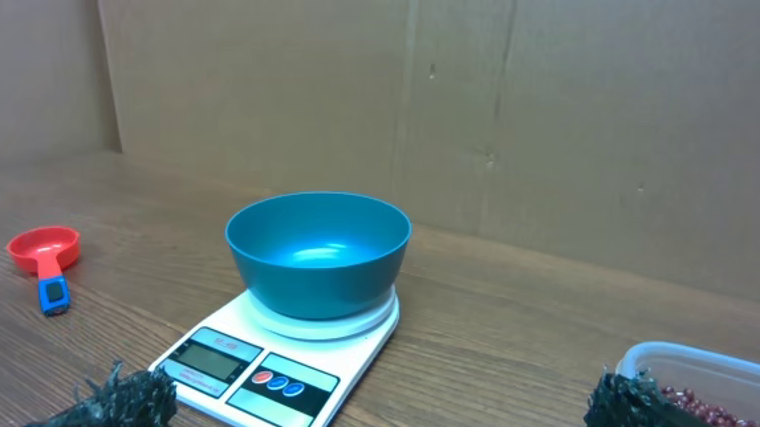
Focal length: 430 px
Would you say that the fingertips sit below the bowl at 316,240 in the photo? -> Yes.
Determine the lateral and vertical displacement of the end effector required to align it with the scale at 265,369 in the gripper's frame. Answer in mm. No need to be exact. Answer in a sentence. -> Aligning the claw with the scale at 265,369 in the gripper's own frame takes 95 mm left and 163 mm down.
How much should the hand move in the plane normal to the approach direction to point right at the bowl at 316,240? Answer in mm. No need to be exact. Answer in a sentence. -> The in-plane displacement from the gripper axis to the bowl at 316,240 amounts to 78 mm left and 128 mm down.
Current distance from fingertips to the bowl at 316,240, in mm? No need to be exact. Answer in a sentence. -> The bowl at 316,240 lies roughly 384 mm from the fingertips.
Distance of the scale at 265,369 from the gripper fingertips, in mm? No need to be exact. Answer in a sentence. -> The separation between the fingertips and the scale at 265,369 measures 268 mm.
